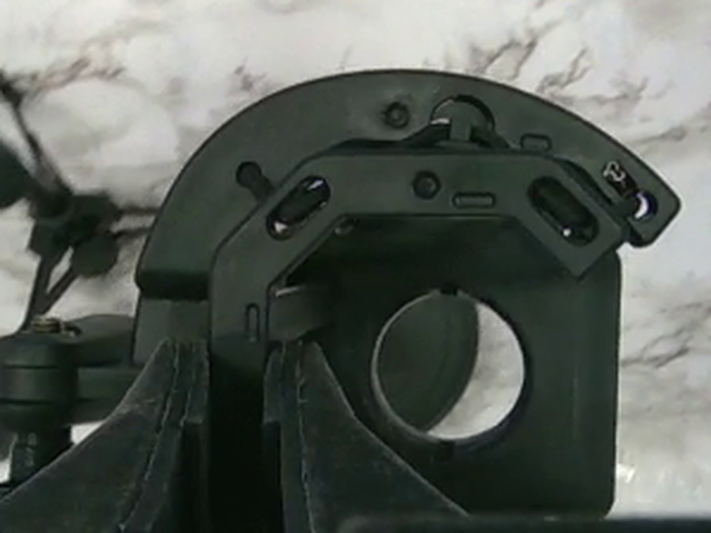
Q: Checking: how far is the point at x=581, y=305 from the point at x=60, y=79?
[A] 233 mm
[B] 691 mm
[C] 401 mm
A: C
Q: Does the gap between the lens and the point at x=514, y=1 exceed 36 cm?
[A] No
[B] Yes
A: B
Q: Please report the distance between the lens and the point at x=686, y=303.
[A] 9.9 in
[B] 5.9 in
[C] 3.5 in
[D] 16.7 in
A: D
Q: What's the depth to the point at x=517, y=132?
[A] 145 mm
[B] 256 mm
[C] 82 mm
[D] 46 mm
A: A
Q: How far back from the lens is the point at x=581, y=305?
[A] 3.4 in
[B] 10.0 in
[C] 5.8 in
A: C
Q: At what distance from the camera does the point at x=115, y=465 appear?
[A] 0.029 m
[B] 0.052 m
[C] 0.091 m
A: C
